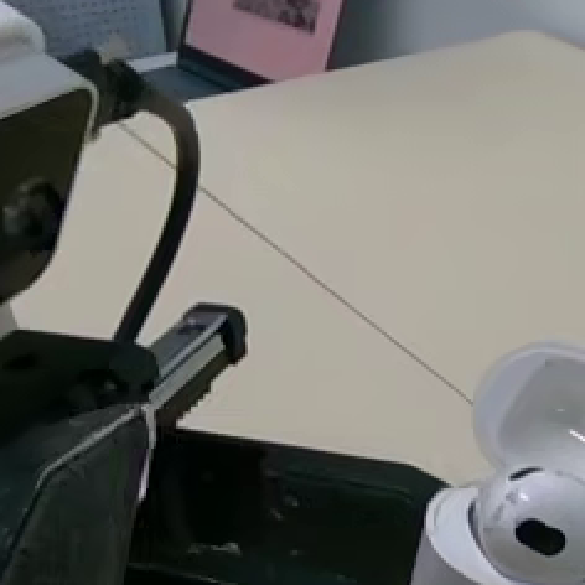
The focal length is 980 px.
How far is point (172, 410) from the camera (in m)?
0.170
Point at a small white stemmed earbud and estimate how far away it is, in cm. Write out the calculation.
Location: (544, 526)
Opposite edges: (541, 469), (541, 583)
Size in pixels = 583 - 469 = 114 px
Actual size ≈ 1.4 cm
Distance = focal length * actual size / size in pixels = 980 * 1.4 / 114 = 12.0 cm
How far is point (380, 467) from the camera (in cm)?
16.1
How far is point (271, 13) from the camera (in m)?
1.053
